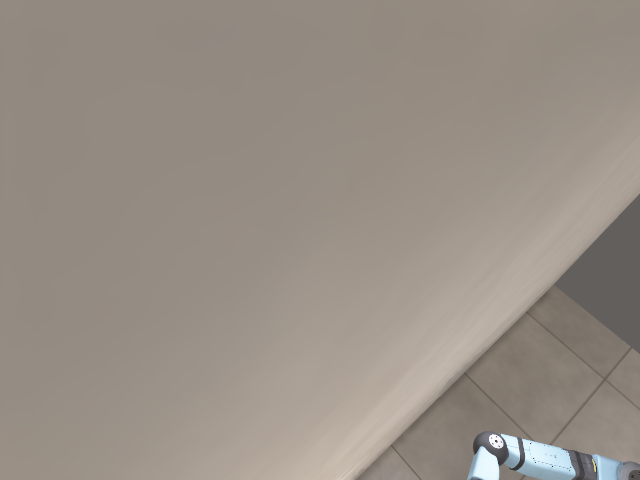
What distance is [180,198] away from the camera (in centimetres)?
7.7

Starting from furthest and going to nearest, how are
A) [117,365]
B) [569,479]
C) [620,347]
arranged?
[620,347]
[569,479]
[117,365]

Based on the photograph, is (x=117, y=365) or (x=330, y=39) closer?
(x=330, y=39)

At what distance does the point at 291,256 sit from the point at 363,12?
0.203 feet

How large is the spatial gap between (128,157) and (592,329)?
331.9cm

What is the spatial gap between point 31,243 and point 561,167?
0.309 m

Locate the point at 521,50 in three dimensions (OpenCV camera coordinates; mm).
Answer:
(56, -53, 130)

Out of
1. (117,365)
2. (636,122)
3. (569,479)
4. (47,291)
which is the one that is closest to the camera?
(47,291)

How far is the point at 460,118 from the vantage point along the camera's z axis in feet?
0.438

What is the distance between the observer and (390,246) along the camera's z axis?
17.0cm

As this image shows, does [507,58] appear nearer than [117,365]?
No

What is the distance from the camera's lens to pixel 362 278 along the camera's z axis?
0.567ft

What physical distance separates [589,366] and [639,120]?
9.188 feet

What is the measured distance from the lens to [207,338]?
0.390ft

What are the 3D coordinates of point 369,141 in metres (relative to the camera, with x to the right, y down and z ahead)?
(0.011, -0.023, 0.107)

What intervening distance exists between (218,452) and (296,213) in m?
0.142

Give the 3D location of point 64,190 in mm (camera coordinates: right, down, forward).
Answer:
(-33, -6, 61)

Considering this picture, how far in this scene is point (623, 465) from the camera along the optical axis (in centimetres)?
139.3

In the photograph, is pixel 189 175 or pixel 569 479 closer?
pixel 189 175

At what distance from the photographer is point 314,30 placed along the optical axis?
2.82 inches

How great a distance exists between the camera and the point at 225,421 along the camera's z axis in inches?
7.00

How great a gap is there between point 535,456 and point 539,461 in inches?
0.63

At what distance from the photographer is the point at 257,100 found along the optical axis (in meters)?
0.073
